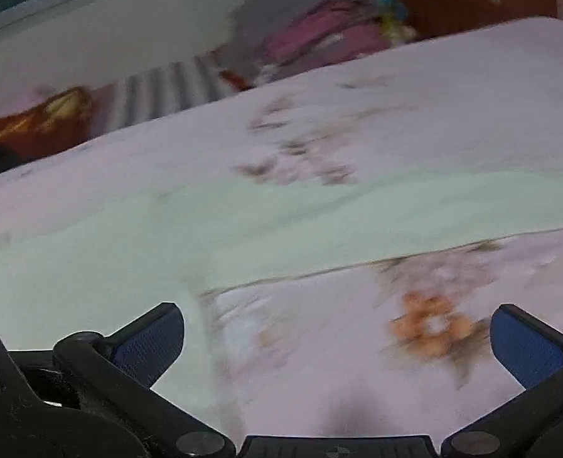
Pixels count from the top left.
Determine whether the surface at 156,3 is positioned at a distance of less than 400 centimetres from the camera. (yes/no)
Yes.
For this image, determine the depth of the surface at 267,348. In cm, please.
29.2
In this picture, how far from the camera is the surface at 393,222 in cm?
38.5
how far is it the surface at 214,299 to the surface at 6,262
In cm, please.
29.7
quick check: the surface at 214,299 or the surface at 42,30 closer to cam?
surface at 214,299
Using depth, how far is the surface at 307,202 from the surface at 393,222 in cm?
10.1
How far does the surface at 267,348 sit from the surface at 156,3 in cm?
187.3
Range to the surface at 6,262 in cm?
47.6
